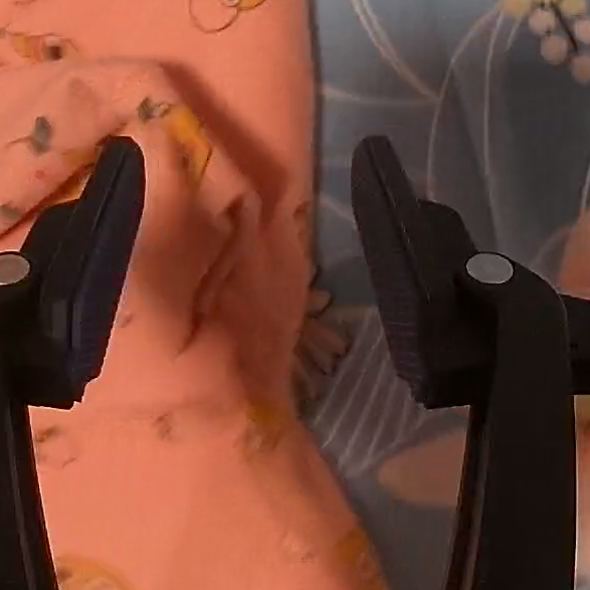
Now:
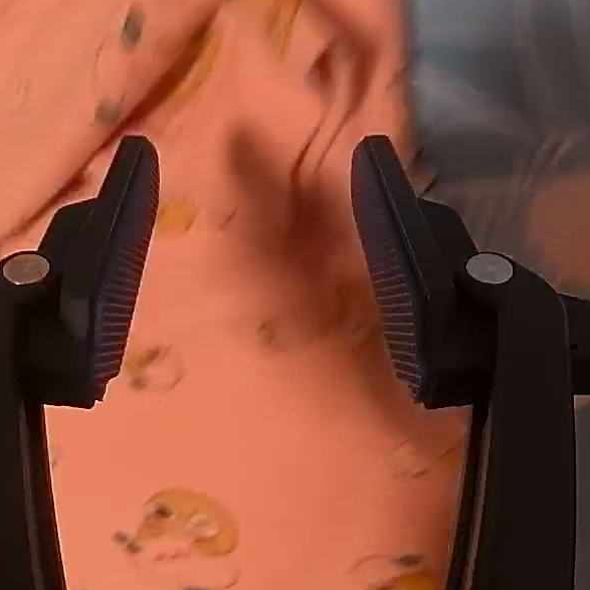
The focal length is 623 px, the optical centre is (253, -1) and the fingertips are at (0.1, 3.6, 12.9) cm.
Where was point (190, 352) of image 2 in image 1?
[86, 435]
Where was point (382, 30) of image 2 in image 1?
[290, 166]
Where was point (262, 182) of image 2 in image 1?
[163, 291]
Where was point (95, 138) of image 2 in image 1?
out of view
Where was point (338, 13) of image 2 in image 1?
[248, 141]
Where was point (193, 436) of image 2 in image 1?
[90, 510]
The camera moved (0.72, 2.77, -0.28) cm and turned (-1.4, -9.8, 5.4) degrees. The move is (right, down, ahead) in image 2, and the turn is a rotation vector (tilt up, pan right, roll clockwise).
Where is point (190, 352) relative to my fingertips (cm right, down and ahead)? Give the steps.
In image 1: (86, 435)
Lens distortion: too large to triangulate
Depth ≈ 16.3 cm
Right of the camera ≈ -1.9 cm
Down from the camera ≈ 10.5 cm
Offset = (right, down, depth) - fingertips = (-1.9, 10.5, 16.3) - (0.1, 3.6, 12.9) = (-2.0, 6.9, 3.4) cm
Between the fingers? no
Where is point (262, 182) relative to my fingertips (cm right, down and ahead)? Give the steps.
In image 1: (163, 291)
Lens distortion: too large to triangulate
Depth ≈ 16.8 cm
Right of the camera ≈ 0.2 cm
Down from the camera ≈ 5.1 cm
Offset = (right, down, depth) - fingertips = (0.2, 5.1, 16.8) - (0.1, 3.6, 12.9) = (0.1, 1.5, 3.9) cm
Between the fingers? no
